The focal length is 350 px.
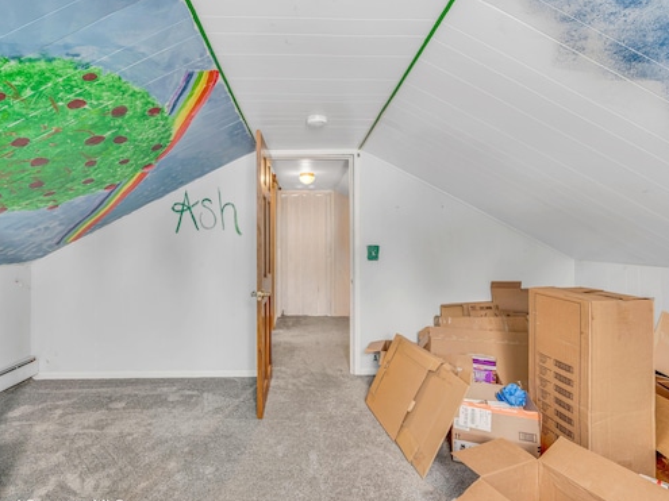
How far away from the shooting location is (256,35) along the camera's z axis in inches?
55.6

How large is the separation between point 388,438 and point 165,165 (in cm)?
235

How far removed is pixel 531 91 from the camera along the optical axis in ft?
4.48

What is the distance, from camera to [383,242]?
3.13m

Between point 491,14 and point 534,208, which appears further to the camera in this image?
point 534,208

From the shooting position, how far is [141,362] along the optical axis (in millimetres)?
3072

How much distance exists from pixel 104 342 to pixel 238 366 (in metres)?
1.21

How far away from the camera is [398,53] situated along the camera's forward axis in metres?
1.54

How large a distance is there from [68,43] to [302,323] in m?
4.25

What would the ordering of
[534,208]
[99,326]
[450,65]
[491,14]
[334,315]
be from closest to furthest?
1. [491,14]
2. [450,65]
3. [534,208]
4. [99,326]
5. [334,315]

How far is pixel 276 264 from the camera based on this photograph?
5.37 meters

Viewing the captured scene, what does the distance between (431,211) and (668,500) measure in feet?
7.55

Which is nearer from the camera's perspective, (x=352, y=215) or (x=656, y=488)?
(x=656, y=488)

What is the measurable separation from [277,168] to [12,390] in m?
3.16

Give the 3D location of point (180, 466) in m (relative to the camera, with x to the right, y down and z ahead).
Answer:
(-0.83, 1.16, 1.85)

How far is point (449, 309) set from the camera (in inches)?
121

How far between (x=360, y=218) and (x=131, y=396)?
2.36 metres

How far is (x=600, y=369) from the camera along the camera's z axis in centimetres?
160

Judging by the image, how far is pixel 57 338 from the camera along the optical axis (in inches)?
118

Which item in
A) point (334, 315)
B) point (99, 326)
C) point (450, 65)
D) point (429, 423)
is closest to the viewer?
point (450, 65)

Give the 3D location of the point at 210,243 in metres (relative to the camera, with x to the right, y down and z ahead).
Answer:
(-1.15, -0.06, 3.13)

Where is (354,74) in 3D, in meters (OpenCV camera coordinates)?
(0.10, -0.90, 1.75)

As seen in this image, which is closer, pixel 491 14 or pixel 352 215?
pixel 491 14
